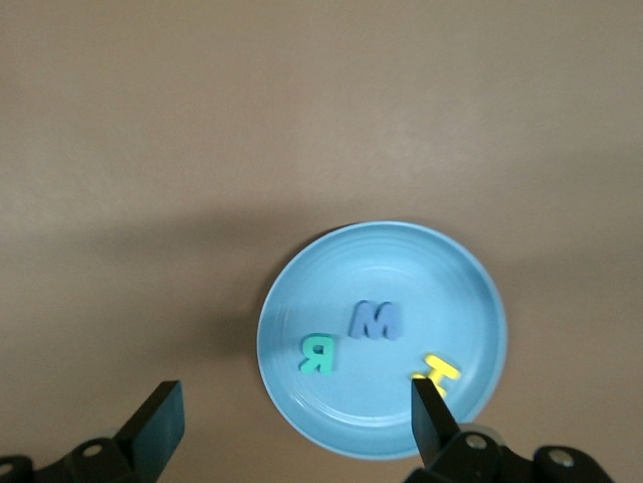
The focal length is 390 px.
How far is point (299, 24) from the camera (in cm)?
30.0
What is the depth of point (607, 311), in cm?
33.2
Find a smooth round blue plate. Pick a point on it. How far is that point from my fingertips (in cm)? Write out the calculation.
Where the fingertips would meet: pixel (298, 384), depth ~ 16.4 cm
Smooth round blue plate: pixel (472, 302), depth ~ 31.6 cm
Ahead = object depth - fingertip depth = 31.6 - 16.4 = 15.2 cm
Right of the fingertips ~ 13.2 cm
Down from the fingertips ~ -1.2 cm
Distance = sqrt(ahead**2 + right**2 + down**2) = sqrt(15.2**2 + 13.2**2 + (-1.2)**2) = 20.2 cm
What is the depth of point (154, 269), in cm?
32.3
